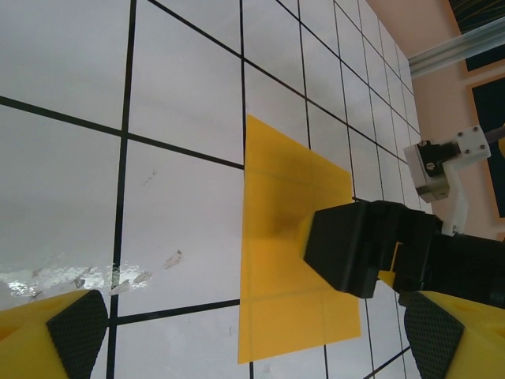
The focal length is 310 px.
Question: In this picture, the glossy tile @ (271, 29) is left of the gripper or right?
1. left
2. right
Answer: 2

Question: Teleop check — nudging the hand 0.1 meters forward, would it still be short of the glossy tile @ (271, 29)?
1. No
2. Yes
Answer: 2

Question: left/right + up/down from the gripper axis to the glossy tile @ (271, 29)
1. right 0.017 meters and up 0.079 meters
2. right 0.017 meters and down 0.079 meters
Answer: 1

